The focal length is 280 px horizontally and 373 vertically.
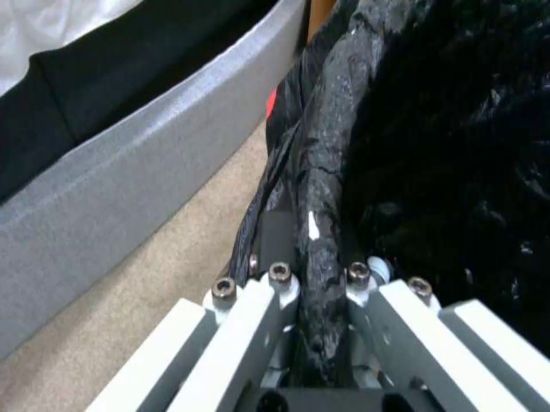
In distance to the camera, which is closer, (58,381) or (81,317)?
(58,381)

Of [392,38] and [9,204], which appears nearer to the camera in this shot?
[392,38]

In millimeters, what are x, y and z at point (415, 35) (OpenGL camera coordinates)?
(69, 63, -136)

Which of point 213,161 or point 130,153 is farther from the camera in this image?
point 213,161

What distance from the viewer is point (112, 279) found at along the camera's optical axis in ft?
1.630

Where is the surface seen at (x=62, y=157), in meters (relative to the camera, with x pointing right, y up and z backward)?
(-0.297, 0.050, -0.386)

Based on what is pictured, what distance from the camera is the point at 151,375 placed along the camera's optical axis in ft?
0.215

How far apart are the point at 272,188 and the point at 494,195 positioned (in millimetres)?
156

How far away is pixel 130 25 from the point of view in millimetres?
388

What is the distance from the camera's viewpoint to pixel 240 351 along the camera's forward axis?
7.0cm

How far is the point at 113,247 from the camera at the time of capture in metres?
0.482

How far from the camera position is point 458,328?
77 millimetres

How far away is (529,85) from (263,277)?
0.175 metres

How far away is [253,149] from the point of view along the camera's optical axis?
69.6 cm

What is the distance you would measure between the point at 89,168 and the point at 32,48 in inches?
5.46

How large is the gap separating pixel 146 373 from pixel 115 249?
0.491 m

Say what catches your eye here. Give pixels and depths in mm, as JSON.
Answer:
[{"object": "trash bin", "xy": [459, 143], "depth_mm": 184}]

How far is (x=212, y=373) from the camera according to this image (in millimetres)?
64
